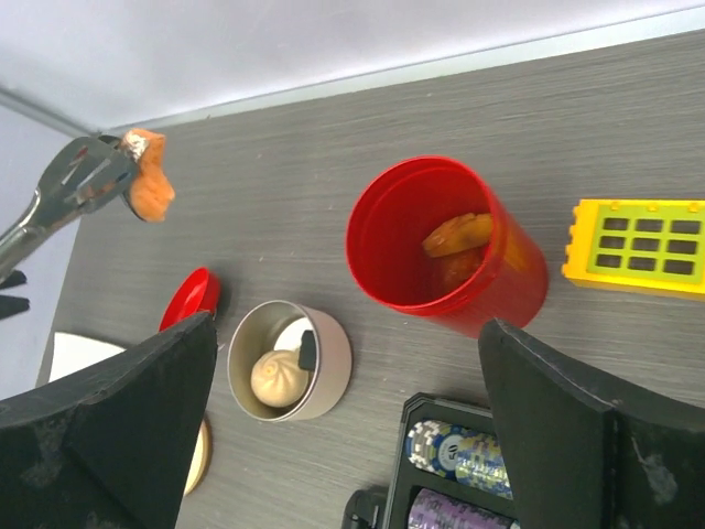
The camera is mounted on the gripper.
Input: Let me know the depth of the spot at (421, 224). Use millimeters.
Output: 401 mm
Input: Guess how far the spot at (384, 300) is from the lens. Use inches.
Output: 12.7 in
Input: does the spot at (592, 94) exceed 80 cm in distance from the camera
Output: no
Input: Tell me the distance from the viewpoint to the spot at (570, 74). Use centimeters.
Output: 43.5 cm
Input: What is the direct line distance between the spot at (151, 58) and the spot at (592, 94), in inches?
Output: 21.3 in
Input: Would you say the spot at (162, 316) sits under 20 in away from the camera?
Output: no
